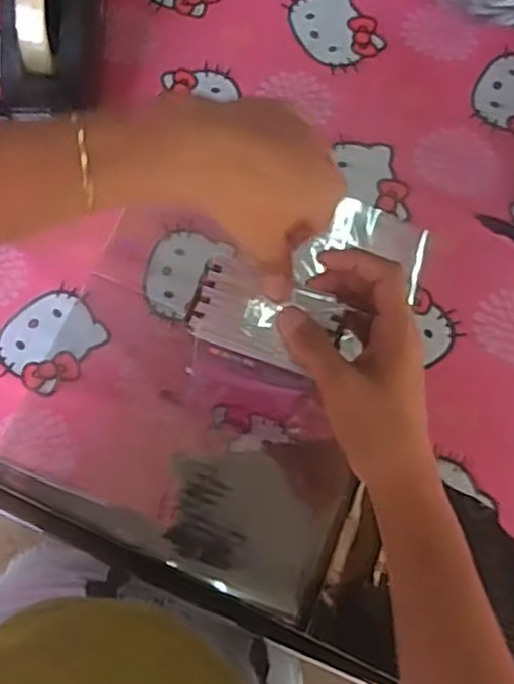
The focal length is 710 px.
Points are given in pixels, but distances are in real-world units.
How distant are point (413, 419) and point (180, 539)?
22.0 cm

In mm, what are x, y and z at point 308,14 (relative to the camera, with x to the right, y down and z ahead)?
(47, -305, 664)

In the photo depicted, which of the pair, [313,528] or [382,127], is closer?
[313,528]

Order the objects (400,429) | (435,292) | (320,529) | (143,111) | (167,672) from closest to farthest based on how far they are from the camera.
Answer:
(143,111) < (167,672) < (400,429) < (320,529) < (435,292)

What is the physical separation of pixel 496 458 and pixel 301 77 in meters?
0.36

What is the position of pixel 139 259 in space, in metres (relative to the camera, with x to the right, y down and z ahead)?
(-0.099, -0.070, 0.590)

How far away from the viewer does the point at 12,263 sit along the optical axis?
57.8 cm

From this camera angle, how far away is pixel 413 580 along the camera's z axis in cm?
41.0

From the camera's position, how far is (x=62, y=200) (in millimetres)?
314

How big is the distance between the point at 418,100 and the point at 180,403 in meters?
0.35

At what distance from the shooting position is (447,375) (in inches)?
23.13

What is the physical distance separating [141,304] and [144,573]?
0.688ft

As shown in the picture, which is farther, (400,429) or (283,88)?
(283,88)

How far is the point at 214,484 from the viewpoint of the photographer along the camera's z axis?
21.76 inches

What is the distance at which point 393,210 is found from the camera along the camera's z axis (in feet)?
2.02

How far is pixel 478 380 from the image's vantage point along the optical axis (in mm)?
588

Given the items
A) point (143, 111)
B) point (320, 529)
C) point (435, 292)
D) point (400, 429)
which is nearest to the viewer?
point (143, 111)

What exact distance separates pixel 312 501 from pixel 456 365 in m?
0.16

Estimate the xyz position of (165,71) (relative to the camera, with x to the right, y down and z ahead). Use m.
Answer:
(-0.083, -0.246, 0.632)

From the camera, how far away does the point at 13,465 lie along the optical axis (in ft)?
1.73

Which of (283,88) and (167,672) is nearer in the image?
(167,672)

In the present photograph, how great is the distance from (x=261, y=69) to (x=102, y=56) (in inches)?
5.71

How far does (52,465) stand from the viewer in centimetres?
53.3
